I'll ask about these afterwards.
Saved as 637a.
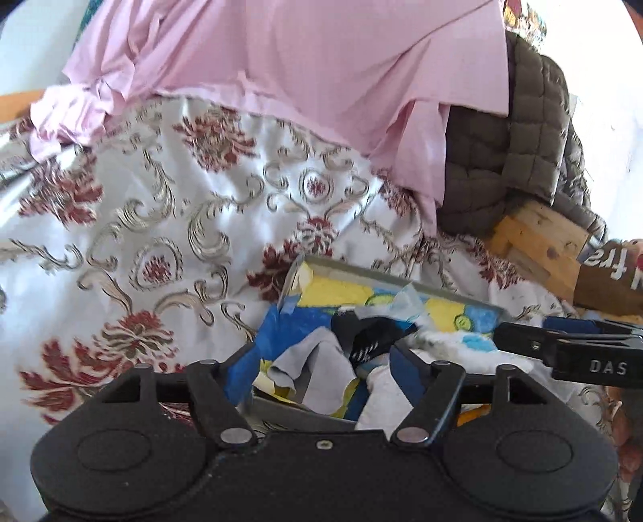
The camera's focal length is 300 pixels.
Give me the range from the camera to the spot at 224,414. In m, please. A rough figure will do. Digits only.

0.07

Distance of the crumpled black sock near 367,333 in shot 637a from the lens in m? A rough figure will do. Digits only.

0.30

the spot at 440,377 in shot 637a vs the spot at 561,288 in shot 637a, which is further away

spot at 561,288 in shot 637a

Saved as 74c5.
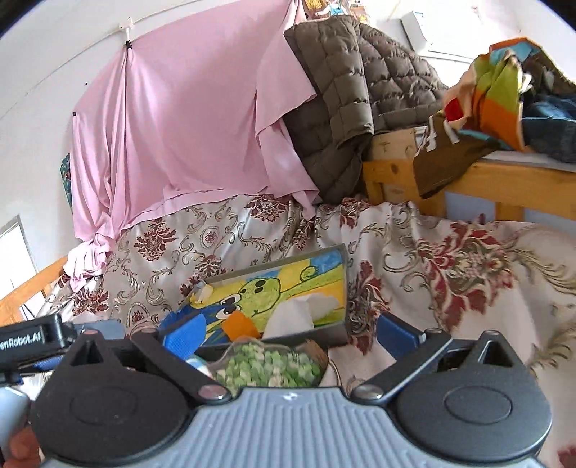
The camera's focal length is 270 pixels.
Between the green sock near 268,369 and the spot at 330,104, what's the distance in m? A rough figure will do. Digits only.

0.67

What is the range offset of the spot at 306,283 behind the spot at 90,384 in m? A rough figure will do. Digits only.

0.46

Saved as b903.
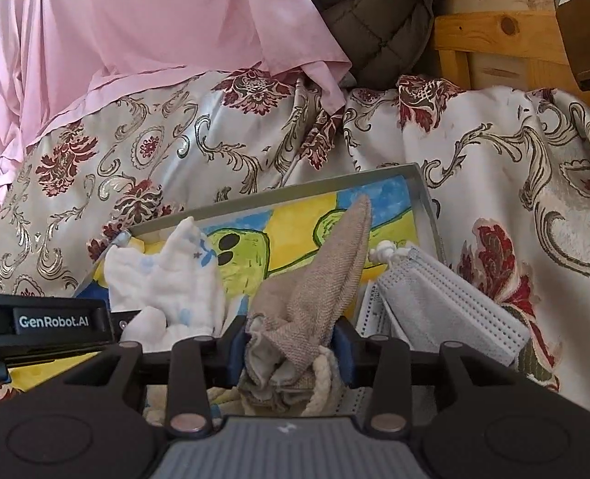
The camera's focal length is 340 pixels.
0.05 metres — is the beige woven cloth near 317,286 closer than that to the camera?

No

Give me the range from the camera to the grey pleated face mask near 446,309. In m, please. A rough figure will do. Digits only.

0.11

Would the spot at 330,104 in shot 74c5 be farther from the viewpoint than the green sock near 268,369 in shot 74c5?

Yes

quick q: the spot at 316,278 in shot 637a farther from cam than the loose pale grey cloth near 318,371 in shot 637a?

Yes

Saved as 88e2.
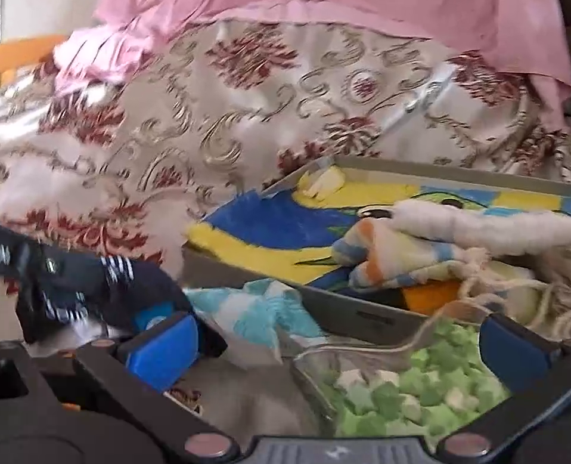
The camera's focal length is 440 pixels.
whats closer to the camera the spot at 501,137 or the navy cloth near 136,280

navy cloth near 136,280

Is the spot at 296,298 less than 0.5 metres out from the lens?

Yes

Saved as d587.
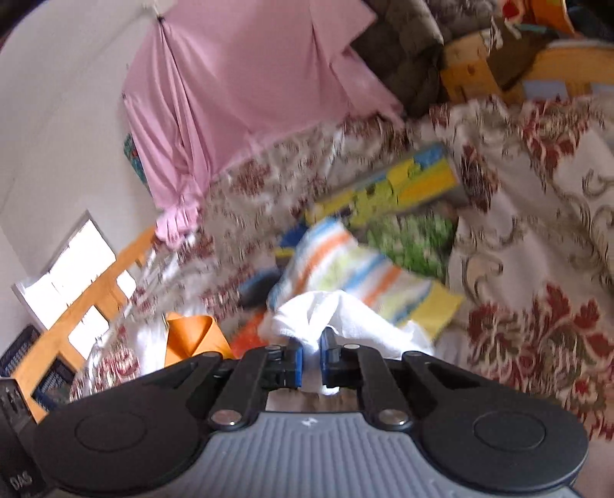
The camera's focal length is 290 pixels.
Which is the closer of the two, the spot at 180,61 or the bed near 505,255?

bed near 505,255

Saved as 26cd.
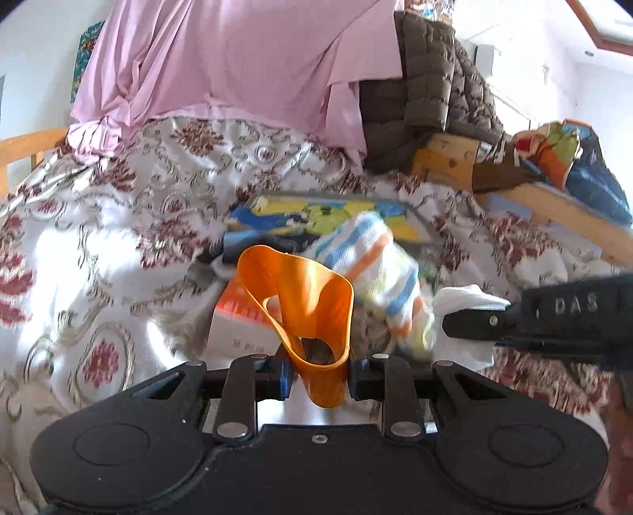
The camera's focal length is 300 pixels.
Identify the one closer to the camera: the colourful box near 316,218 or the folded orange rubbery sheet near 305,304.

folded orange rubbery sheet

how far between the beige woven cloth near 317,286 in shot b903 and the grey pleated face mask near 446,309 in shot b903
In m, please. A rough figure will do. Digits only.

0.05

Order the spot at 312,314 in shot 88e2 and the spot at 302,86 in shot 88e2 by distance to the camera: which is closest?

spot at 312,314 in shot 88e2

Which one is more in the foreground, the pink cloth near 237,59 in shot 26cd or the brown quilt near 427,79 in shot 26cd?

brown quilt

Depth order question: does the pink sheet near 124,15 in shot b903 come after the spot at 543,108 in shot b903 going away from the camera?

Yes

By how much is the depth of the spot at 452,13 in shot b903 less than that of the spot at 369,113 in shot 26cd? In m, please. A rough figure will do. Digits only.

0.50

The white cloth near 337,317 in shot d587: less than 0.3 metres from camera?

Yes

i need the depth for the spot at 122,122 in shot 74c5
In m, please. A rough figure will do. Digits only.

0.93

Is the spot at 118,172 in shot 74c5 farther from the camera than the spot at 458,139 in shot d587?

Yes

